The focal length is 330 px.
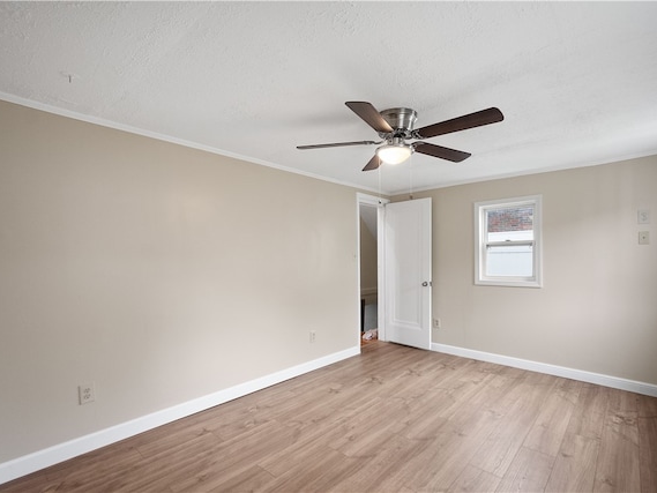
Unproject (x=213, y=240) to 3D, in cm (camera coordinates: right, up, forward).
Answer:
(-104, 5, 300)

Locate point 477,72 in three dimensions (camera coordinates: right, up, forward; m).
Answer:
(0.80, 0.93, 1.74)

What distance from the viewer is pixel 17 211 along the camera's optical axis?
208 cm

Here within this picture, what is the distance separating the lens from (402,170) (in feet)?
12.3

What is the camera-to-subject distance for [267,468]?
2123mm

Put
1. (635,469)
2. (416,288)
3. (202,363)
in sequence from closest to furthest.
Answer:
(635,469) → (202,363) → (416,288)

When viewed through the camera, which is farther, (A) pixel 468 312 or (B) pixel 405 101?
(A) pixel 468 312

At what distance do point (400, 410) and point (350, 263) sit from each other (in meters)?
2.00

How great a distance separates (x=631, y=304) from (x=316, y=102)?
355 centimetres

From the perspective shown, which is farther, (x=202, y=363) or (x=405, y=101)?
(x=202, y=363)

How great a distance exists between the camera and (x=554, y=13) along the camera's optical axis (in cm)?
131

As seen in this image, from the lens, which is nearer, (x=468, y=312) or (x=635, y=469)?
(x=635, y=469)

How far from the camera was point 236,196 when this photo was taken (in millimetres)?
3187

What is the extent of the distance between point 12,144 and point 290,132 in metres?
1.76

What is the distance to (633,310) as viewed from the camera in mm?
3150

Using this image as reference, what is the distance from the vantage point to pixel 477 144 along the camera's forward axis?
289cm

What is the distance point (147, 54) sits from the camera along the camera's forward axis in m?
1.63

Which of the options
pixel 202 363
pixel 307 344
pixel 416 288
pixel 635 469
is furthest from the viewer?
pixel 416 288

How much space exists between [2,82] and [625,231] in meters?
5.02

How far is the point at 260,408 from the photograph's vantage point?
2944 mm

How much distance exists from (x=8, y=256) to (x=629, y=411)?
4804mm

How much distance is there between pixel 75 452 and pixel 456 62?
3.36 meters

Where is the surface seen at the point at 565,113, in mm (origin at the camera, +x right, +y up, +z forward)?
(1646, 921, 2246)
